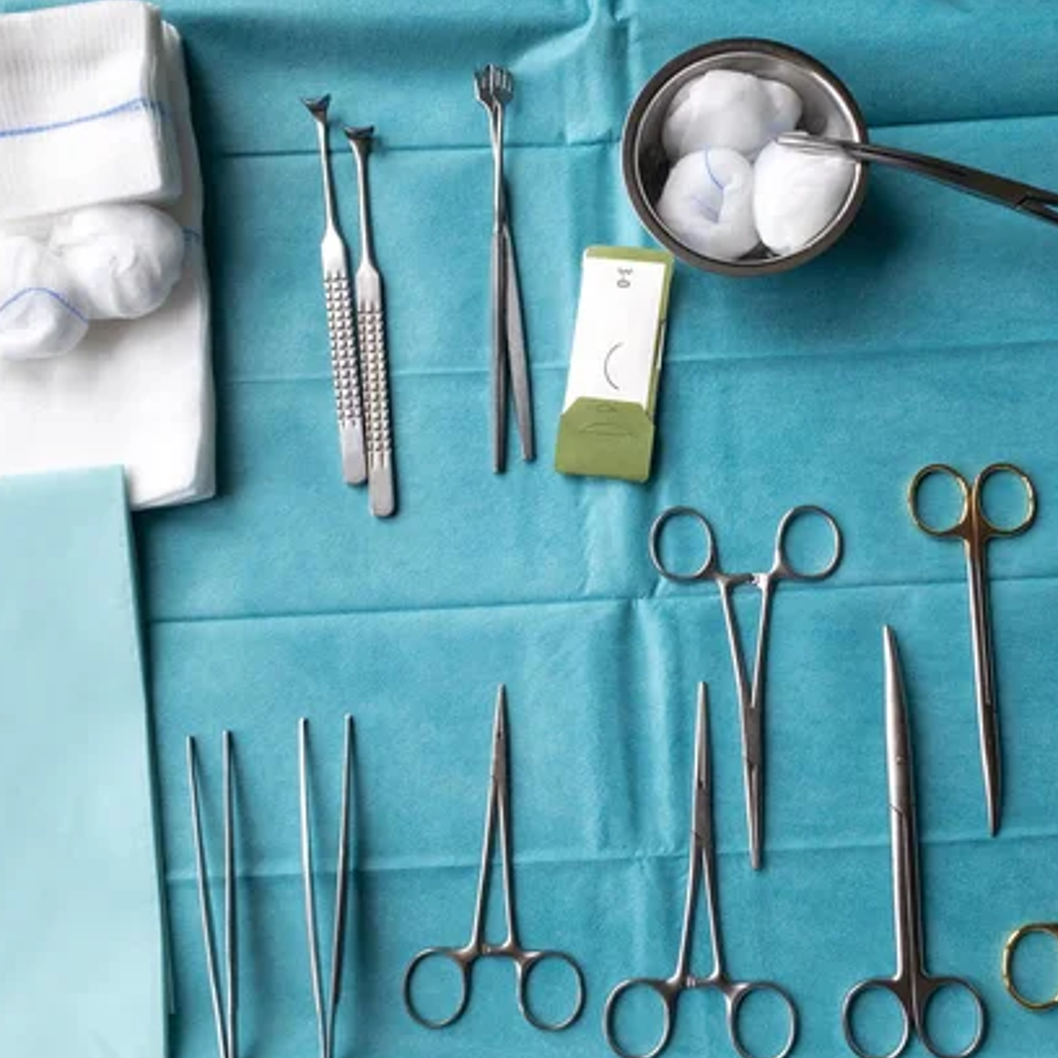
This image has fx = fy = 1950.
| the cotton ball in bowl at (797, 195) width, estimated | 3.9 cm |
| width of the white cotton ball at (120, 258) in scene | 4.5 cm |
| the slender tweezers at (338, 914) z-depth | 72.1 cm |
| object width the stainless steel bowl at (815, 120) | 9.1 cm |
